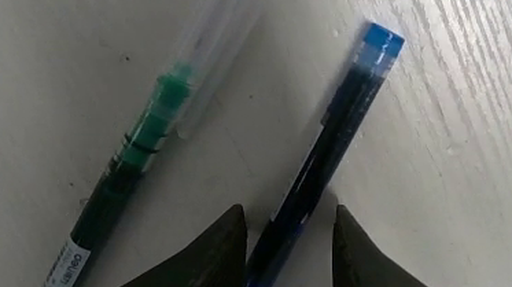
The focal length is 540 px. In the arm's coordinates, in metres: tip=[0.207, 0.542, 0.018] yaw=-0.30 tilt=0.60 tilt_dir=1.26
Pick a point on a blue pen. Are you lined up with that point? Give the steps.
Blue pen: at (331, 129)
Spot straight below the gripper: (287, 217)
Error right in the image ≈ 0.012 m
Error up in the image ≈ 0.027 m
Image right, in the arm's axes = (cos(yaw), sin(yaw)) = (cos(-0.30), sin(-0.30)) = (0.955, -0.296)
Image up, in the arm's axes = (-sin(yaw), cos(yaw)) = (0.296, 0.955)
Move = error right × image right + error up × image up = 0.012 × (0.955, -0.296) + 0.027 × (0.296, 0.955) = (0.019, 0.022) m
Goal = tip + move = (0.207, 0.542) + (0.019, 0.022) = (0.226, 0.564) m
Distance to move = √(0.019² + 0.022²) = 0.029 m
Lined up (within 0.02 m)? 0.029 ≥ 0.02, so no
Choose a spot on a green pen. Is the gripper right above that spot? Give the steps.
Green pen: at (146, 150)
Spot straight below the gripper: (287, 217)
Error right in the image ≈ -0.036 m
Error up in the image ≈ 0.021 m
Image right, in the arm's axes = (cos(yaw), sin(yaw)) = (cos(-0.30), sin(-0.30)) = (0.955, -0.296)
Image up, in the arm's axes = (-sin(yaw), cos(yaw)) = (0.296, 0.955)
Move = error right × image right + error up × image up = -0.036 × (0.955, -0.296) + 0.021 × (0.296, 0.955) = (-0.028, 0.031) m
Goal = tip + move = (0.207, 0.542) + (-0.028, 0.031) = (0.179, 0.573) m
Distance to move = √((-0.028)² + 0.031²) = 0.042 m
Lined up (within 0.02 m)? 0.042 ≥ 0.02, so no
